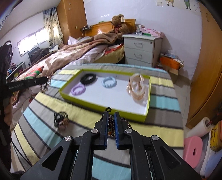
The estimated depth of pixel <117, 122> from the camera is 0.088 metres.
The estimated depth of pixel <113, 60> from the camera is 0.976 metres.
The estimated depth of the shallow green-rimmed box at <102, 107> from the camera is 0.194 metres.
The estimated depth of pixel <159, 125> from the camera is 0.166 metres.
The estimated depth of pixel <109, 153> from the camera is 0.141 metres.
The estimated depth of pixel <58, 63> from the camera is 0.692 metres.
